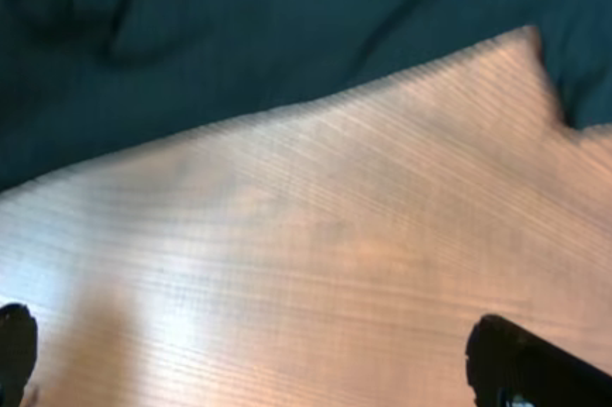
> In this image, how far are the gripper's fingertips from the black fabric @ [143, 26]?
18.1 cm
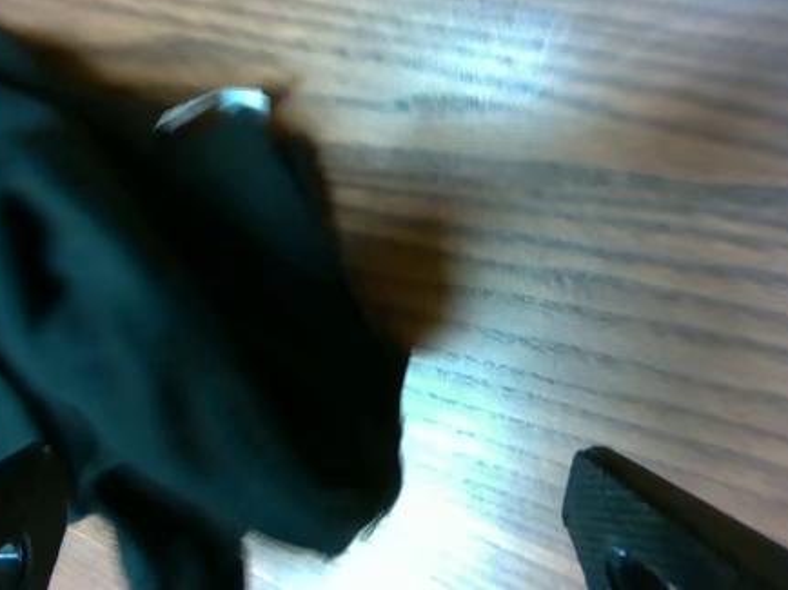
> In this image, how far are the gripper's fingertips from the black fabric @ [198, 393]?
3.8 cm
